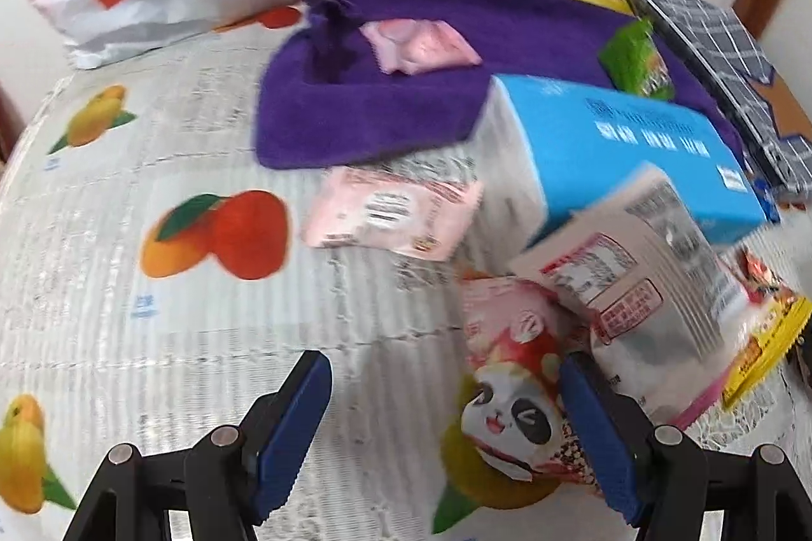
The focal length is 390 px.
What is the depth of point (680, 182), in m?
0.159
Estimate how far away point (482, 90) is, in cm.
19.9
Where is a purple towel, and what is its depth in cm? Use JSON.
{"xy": [388, 93], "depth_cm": 18.4}
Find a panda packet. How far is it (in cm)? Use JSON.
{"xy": [512, 386], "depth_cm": 11.1}
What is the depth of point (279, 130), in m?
0.186
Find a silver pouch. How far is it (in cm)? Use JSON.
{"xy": [636, 296], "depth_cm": 10.1}
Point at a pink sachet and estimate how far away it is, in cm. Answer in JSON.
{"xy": [388, 214], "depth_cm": 16.7}
